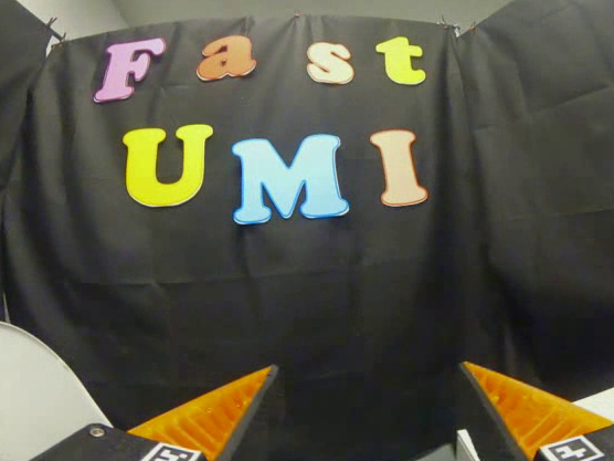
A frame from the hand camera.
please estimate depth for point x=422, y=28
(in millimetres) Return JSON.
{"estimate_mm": 1397}

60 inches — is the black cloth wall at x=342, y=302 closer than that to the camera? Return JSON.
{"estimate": true}

